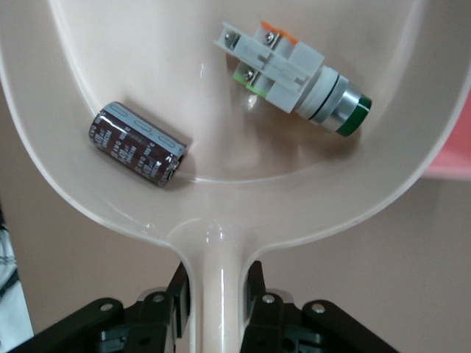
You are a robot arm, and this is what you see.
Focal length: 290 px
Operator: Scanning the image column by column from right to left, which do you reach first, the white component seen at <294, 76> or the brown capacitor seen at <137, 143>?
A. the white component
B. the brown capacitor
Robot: A
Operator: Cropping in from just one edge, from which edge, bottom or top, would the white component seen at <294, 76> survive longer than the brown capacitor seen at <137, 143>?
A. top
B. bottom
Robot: B
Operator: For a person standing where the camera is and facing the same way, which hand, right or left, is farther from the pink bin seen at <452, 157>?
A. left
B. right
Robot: A
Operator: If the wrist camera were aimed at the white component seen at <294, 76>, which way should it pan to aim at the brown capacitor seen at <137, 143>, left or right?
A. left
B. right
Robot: A
